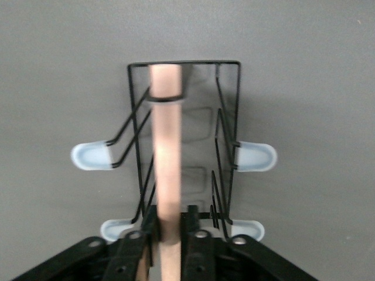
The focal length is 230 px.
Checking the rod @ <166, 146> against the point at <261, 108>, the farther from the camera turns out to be the point at <261, 108>.
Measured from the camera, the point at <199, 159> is 0.317 meters away.
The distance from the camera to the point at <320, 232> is 0.358 meters.
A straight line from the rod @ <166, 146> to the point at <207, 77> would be 0.170 meters long.
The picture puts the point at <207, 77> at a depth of 0.273 meters.
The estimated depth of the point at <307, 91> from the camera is 0.275 meters.
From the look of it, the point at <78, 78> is 0.280 meters from the camera.
